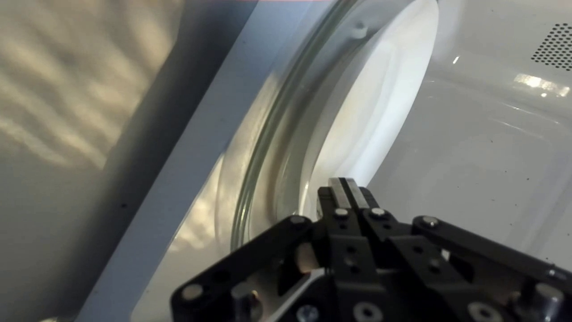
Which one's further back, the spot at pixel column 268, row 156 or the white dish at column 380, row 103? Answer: The white dish at column 380, row 103
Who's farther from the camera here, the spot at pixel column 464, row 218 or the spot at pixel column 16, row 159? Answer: The spot at pixel column 464, row 218
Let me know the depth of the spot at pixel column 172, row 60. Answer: Approx. 14.5 cm
